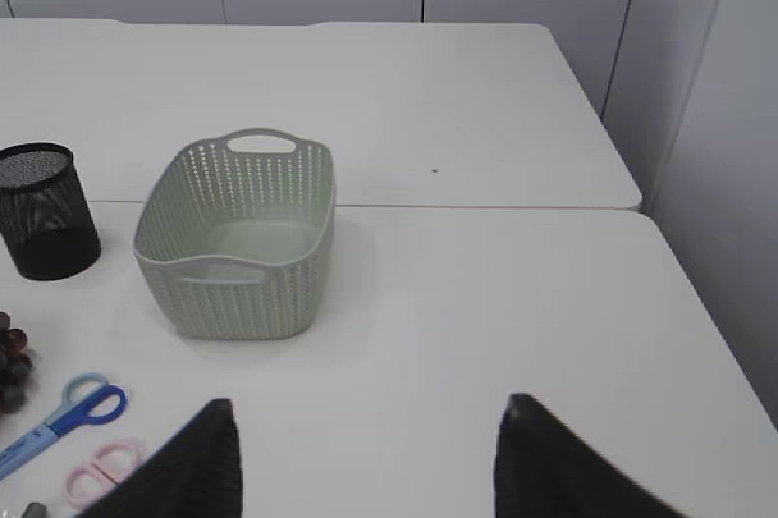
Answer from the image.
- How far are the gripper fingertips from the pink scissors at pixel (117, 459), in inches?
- 15.3 inches
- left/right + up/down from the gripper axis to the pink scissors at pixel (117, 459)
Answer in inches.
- 6.8 inches to the left / 9.0 inches down
